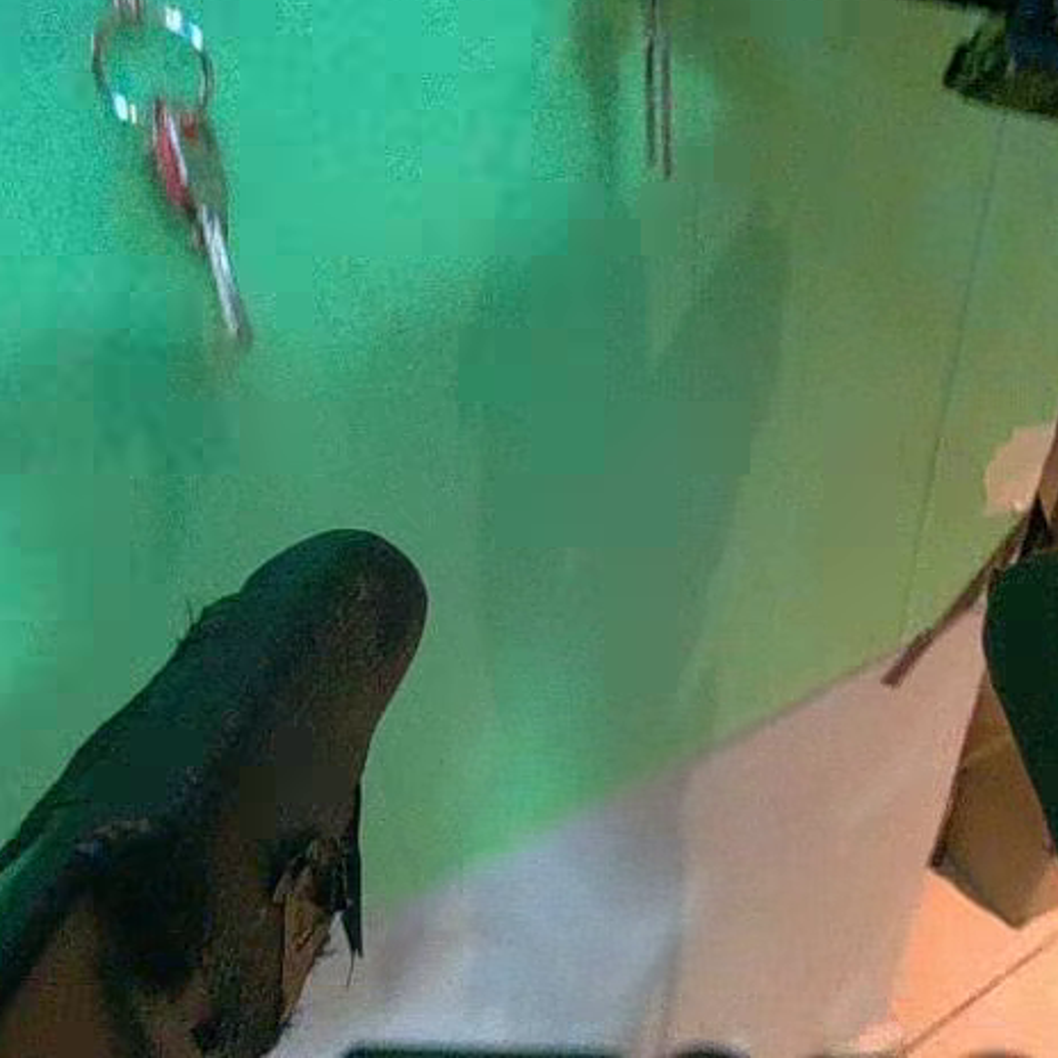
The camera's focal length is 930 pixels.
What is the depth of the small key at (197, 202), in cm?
18.3
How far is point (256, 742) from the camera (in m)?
0.066
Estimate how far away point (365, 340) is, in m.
0.220
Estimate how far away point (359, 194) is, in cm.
20.2
